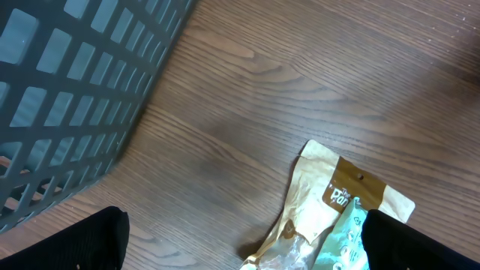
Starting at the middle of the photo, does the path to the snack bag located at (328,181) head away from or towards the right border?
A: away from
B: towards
B
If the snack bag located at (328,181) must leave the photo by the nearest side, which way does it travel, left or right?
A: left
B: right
B
